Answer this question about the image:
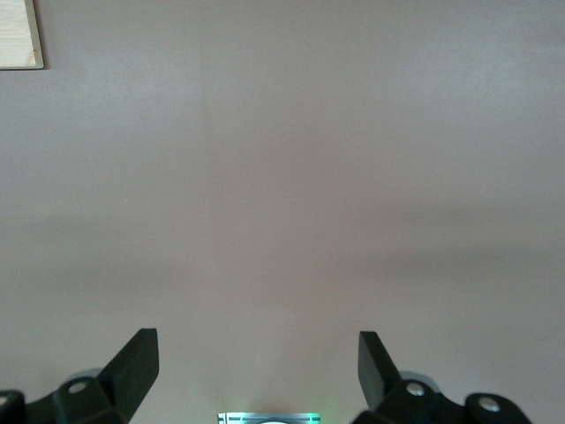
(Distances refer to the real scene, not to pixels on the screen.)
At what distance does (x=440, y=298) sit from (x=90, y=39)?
689mm

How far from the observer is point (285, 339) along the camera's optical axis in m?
0.610

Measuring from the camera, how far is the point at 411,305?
586mm

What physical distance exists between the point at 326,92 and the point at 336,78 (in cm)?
2.5

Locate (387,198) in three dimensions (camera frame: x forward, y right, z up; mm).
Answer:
(544, 164, 24)

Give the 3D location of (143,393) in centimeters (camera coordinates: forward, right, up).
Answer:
(13.5, -5.6, -7.2)

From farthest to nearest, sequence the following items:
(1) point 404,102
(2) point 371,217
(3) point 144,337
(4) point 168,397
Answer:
1. (4) point 168,397
2. (2) point 371,217
3. (1) point 404,102
4. (3) point 144,337

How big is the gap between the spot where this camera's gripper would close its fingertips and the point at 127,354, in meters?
0.061

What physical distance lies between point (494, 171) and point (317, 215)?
0.285 metres

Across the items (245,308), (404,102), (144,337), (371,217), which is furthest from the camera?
(245,308)

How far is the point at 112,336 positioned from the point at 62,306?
10.3cm

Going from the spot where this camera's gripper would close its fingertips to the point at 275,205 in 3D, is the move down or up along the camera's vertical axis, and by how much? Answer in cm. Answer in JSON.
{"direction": "up", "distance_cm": 7.3}

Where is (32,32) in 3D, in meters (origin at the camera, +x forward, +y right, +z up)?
(0.493, -0.367, 0.264)

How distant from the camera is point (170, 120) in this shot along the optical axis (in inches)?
20.69

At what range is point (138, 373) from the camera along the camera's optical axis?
12.8cm

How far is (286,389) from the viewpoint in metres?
0.635

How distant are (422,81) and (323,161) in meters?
0.185

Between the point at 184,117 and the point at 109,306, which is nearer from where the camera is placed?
the point at 184,117

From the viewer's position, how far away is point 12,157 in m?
0.547

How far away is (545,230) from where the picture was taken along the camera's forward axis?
21.56 inches

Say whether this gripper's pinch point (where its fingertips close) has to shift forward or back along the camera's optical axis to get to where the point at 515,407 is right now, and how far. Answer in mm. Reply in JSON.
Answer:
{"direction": "back", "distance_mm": 69}

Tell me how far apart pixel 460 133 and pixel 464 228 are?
15.1 cm

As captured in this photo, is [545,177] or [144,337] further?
[545,177]

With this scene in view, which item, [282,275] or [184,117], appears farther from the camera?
[282,275]

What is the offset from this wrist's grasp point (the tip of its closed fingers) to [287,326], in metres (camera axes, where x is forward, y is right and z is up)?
(0.439, 0.015, -0.140)

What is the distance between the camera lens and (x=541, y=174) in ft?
1.729

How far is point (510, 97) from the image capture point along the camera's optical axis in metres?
0.502
